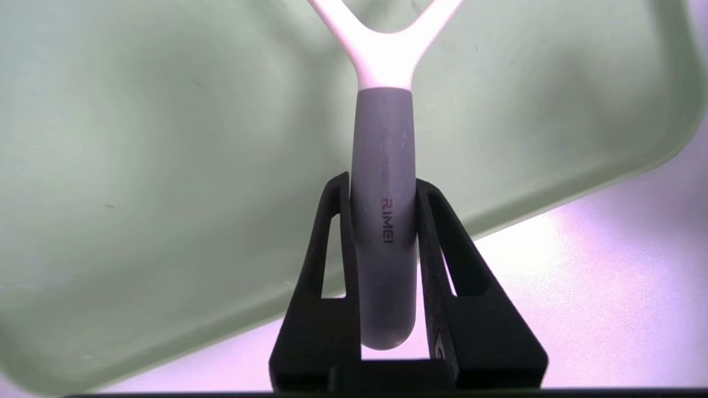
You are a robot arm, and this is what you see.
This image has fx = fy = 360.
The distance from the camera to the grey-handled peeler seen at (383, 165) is 12.0 cm.
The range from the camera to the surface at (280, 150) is 17.9 cm.
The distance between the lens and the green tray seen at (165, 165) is 18.0 cm.
